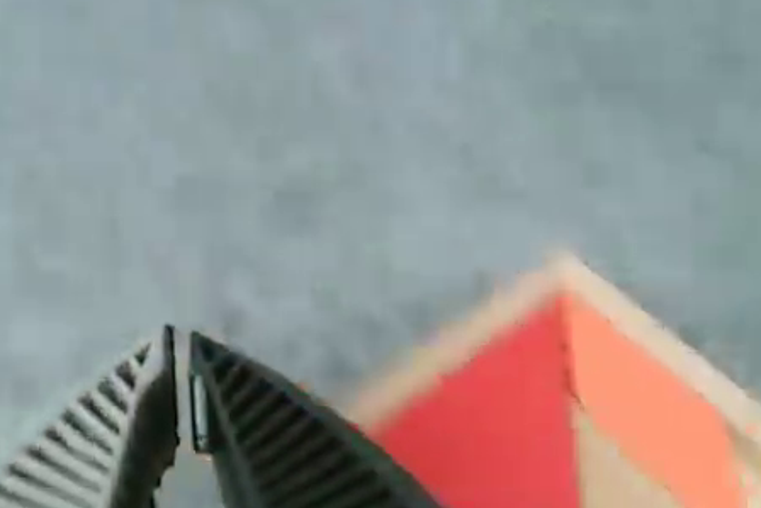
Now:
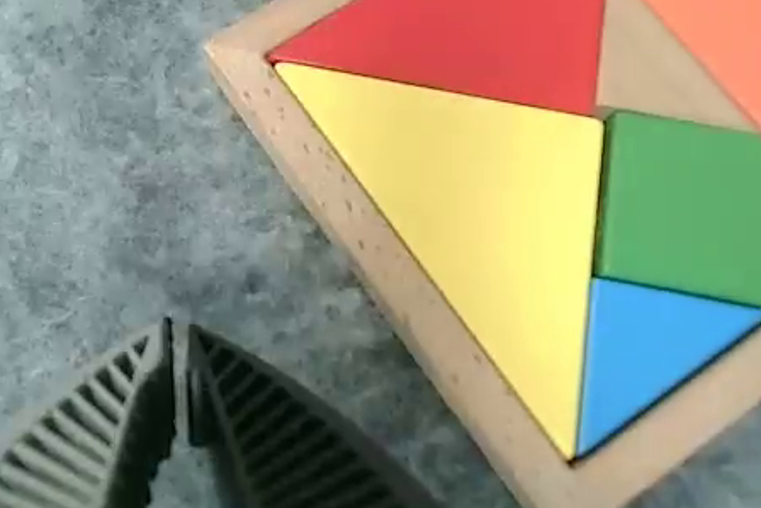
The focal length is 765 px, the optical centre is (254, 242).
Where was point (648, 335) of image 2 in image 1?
out of view
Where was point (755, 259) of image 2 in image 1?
out of view
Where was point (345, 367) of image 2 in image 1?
out of view
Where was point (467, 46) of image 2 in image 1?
[460, 482]
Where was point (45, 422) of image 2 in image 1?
on the gripper
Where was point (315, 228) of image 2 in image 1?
out of view
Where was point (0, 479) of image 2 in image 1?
on the gripper
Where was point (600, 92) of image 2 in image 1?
out of view
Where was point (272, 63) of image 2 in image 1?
hidden
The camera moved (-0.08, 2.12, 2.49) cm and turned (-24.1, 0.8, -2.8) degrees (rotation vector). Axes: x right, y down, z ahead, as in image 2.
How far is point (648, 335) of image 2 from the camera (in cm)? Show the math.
In image 1: out of view, so can't triangulate
Estimated depth ≈ 14.6 cm
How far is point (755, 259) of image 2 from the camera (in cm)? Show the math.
In image 1: out of view, so can't triangulate
Estimated depth ≈ 14.9 cm
